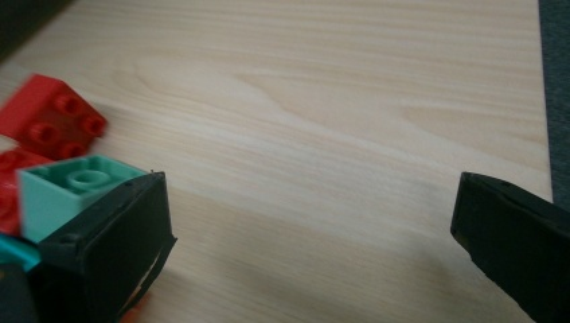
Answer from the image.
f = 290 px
Need to know the nearer one: the point at 288,279 or the point at 514,105.

the point at 288,279

Work out which of the point at 355,261 and the red brick at pixel 54,121 is closer to the camera.

the point at 355,261

Distance between the teal brick at pixel 74,185 and the point at 203,113 please

2.6 inches

Is the point at 319,261 at less than 9 inches from the camera? True or false?

true

If I drew a straight line from the red brick at pixel 54,121 to the point at 288,279, how long would it be?

4.9 inches

Of the point at 312,234 and the point at 203,113, which has the smaller depth?

the point at 312,234

So how far away from us is the teal brick at pixel 74,185 in this picture?

4.4 inches

Can you tell how far the point at 387,290 is from the camera?

4.0 inches

